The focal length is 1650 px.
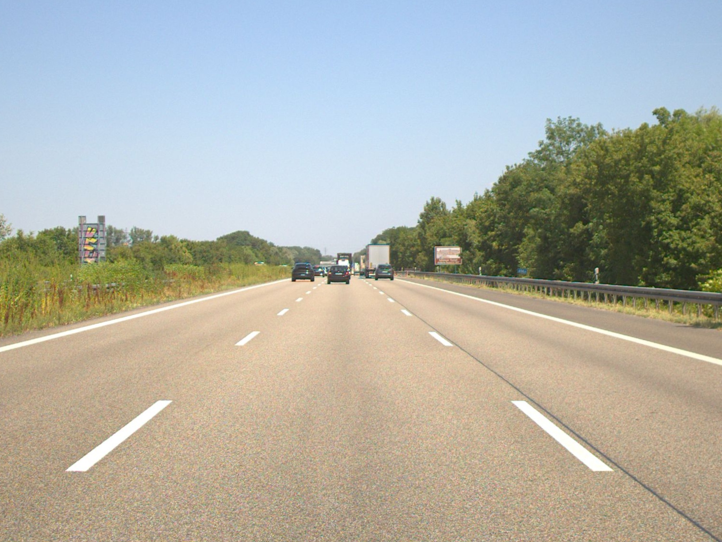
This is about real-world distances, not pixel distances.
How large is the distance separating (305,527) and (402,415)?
23.1 feet

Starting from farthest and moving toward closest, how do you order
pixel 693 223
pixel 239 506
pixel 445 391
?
pixel 693 223 → pixel 445 391 → pixel 239 506

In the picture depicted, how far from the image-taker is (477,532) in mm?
9347

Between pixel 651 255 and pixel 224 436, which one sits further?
pixel 651 255

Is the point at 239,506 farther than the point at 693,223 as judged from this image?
No

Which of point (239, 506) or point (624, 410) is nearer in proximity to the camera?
point (239, 506)

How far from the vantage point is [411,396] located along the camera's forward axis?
61.5 ft

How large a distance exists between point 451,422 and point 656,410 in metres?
2.66

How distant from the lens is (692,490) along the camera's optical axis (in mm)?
11207

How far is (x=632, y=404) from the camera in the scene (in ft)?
59.3

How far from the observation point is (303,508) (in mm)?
10271

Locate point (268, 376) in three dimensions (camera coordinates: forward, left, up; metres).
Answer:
(22.07, 1.24, -1.40)

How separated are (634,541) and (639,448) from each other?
463 cm

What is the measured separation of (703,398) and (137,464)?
839 centimetres

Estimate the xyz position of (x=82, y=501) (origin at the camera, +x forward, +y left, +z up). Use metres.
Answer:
(10.51, 1.78, -1.46)

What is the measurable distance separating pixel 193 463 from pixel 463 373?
1048cm

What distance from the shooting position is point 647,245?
6950 cm

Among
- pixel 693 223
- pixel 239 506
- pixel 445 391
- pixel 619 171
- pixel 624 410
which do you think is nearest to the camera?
pixel 239 506

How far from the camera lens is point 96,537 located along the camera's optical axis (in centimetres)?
929

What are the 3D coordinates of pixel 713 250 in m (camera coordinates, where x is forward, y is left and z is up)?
(63.62, -13.59, 0.78)

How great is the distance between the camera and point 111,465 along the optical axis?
1242 cm

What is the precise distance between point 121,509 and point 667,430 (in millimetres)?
6579

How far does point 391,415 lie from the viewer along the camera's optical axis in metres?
16.5
